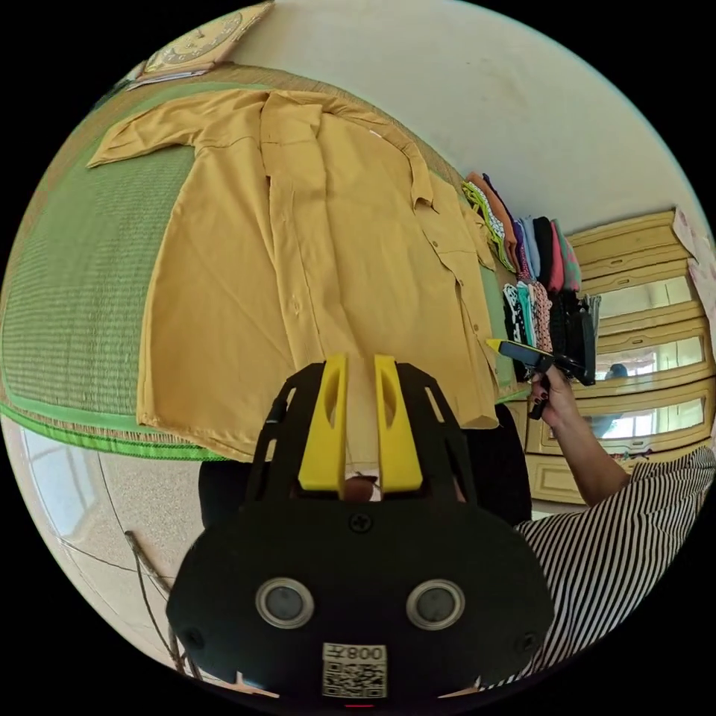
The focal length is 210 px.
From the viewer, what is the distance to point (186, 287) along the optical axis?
0.460 ft

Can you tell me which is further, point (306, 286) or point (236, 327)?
point (306, 286)

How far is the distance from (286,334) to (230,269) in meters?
0.086

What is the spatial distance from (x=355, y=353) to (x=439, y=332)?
6.41 inches

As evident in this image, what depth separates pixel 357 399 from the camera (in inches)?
8.70

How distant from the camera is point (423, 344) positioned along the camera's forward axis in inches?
11.49

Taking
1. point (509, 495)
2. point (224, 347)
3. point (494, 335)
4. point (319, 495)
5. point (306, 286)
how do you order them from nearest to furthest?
point (319, 495) → point (224, 347) → point (306, 286) → point (509, 495) → point (494, 335)

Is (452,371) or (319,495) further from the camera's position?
(452,371)

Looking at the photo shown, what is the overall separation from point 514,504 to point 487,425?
0.180m

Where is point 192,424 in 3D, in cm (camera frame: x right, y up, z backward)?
(-13.7, -4.7, -13.1)

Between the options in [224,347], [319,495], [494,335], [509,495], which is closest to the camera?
[319,495]

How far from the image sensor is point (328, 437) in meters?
0.076

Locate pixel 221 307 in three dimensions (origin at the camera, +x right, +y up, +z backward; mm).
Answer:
(-127, 51, -159)

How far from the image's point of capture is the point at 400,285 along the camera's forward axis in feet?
0.938

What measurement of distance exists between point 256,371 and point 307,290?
0.099 m

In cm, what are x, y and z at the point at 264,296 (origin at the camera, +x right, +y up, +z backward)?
(-9.5, 6.5, -18.3)

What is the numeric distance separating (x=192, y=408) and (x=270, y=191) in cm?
25.4

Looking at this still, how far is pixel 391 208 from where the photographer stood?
30.8 cm

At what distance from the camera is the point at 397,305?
0.276m

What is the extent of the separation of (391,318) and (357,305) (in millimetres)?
51

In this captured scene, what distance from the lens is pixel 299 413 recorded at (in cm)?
8.4

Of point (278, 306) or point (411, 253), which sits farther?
point (411, 253)

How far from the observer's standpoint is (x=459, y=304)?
37.5 centimetres
